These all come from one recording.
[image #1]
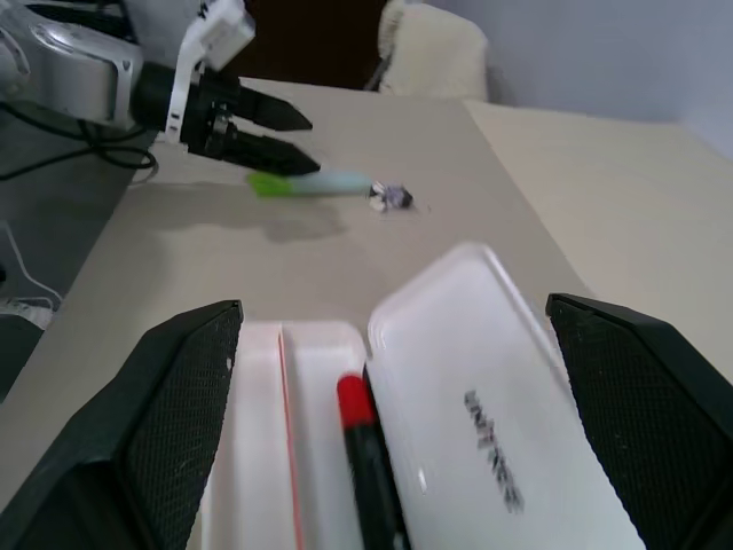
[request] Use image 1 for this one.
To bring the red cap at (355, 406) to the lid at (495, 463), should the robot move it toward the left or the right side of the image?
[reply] right
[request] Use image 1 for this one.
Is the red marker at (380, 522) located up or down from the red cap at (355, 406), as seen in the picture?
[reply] down
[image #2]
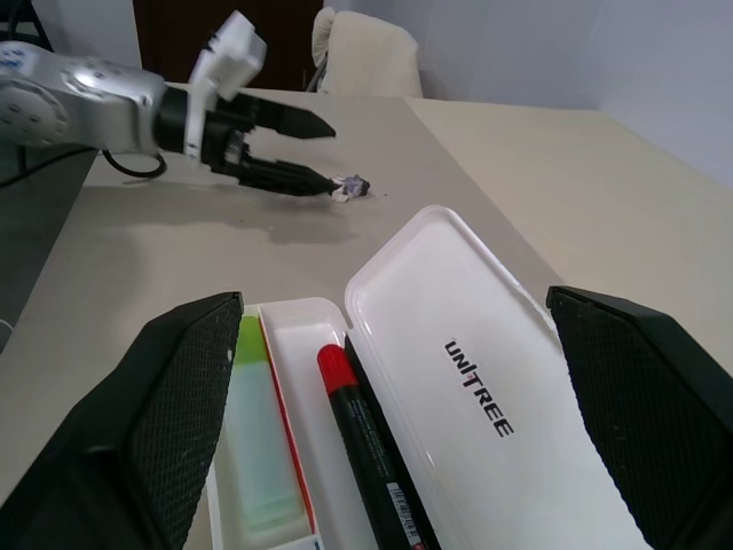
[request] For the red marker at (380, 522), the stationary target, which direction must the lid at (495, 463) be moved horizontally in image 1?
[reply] left
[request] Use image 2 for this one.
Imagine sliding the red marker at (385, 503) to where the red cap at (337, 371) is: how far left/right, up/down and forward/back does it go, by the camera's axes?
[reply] left 2.3cm, then up 4.6cm, then forward 5.0cm
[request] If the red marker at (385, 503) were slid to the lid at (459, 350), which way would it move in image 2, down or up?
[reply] up
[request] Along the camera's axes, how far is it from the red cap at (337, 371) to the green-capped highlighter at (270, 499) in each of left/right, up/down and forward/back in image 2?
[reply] left 2.7cm, then down 4.6cm, then back 4.4cm
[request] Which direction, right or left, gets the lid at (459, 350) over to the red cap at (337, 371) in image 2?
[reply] left
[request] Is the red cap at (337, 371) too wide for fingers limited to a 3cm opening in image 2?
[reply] no
